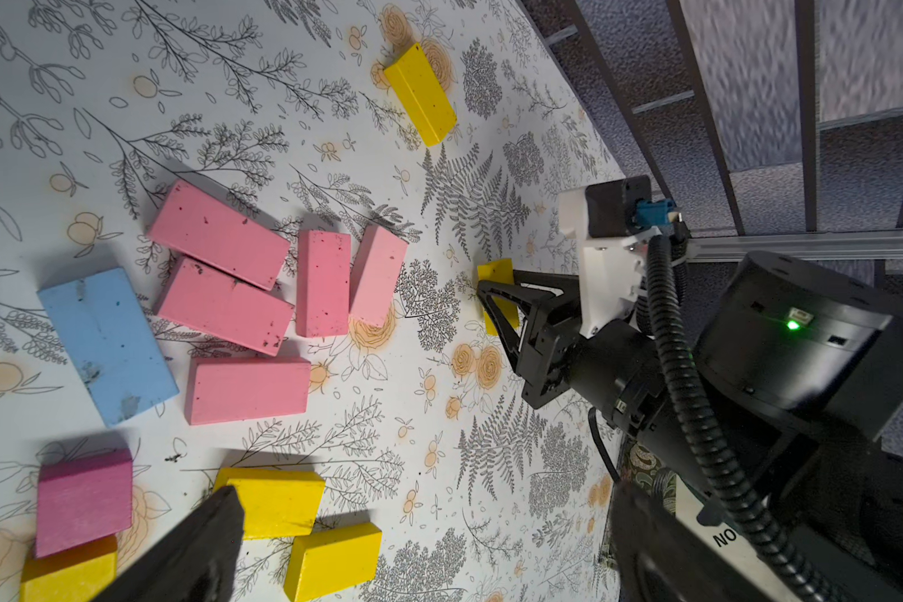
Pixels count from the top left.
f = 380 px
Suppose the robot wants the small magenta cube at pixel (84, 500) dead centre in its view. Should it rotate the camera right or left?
left
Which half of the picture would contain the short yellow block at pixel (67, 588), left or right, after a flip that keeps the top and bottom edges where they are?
right
